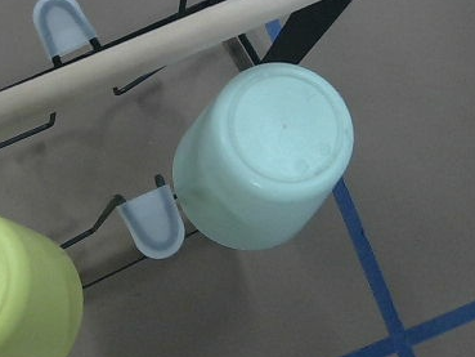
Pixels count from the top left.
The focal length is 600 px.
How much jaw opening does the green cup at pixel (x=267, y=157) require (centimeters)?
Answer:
5.9
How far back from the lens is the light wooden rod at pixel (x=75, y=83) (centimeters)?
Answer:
20.9
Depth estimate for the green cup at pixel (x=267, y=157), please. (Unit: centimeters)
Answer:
23.0
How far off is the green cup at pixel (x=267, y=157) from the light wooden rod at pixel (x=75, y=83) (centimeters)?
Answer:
7.9
